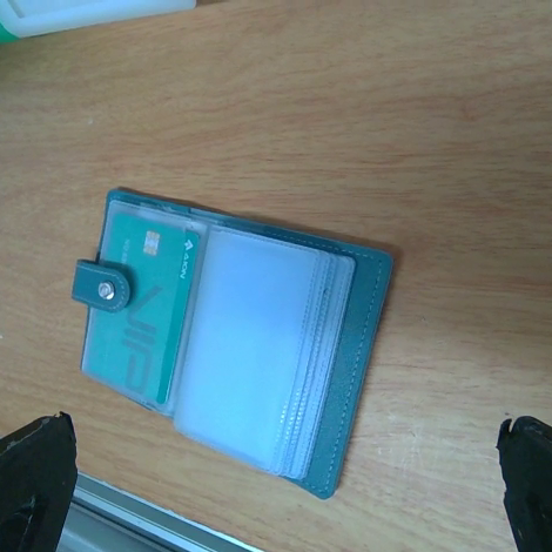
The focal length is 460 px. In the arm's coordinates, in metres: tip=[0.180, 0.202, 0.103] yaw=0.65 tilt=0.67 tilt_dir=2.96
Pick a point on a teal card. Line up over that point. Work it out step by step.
Teal card: pixel (134, 341)
Going straight down, the gripper lands at: (401, 371)
Offset right in the picture ≈ -0.129 m
Offset up in the picture ≈ 0.006 m
Picture right, in the arm's axes = (cos(yaw), sin(yaw)) = (cos(0.65), sin(0.65)) = (0.796, 0.605)
Picture up, in the arm's axes = (-sin(yaw), cos(yaw)) = (-0.605, 0.796)
Move = offset right × picture right + offset up × picture up = -0.129 × (0.796, 0.605) + 0.006 × (-0.605, 0.796) = (-0.106, -0.073) m
Target = tip + move = (0.180, 0.202) + (-0.106, -0.073) = (0.074, 0.129) m
Distance to move = √((-0.106)² + (-0.073)²) = 0.129 m
Lined up to begin with (within 0.02 m)? 0.129 ≥ 0.02, so no
